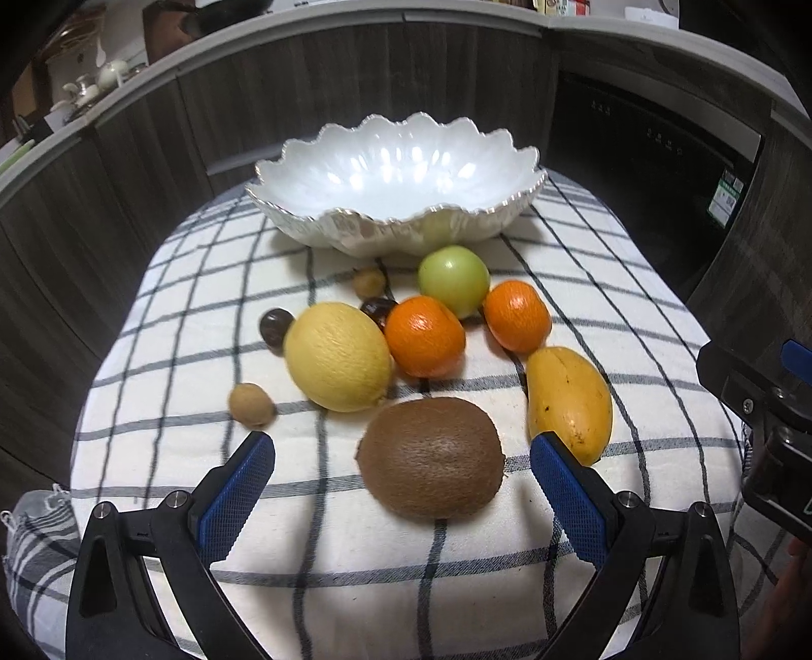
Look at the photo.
Q1. Check whether the width of the lemon seen at [336, 351] is under 0.03 meters.
Options: No | Yes
A1. No

Q2. From where this photo was taken, how far away is the kiwi seen at [430, 457]?
Options: 0.109 meters | 0.178 meters
A2. 0.109 meters

Q3. For this image, determine the depth of the white scalloped bowl.
Options: 0.330 meters | 0.211 meters
A3. 0.330 meters

Q4. Which one is closer to the lens, the green fruit seen at [452, 273] or the lemon seen at [336, 351], in this image?
Options: the green fruit | the lemon
A4. the lemon

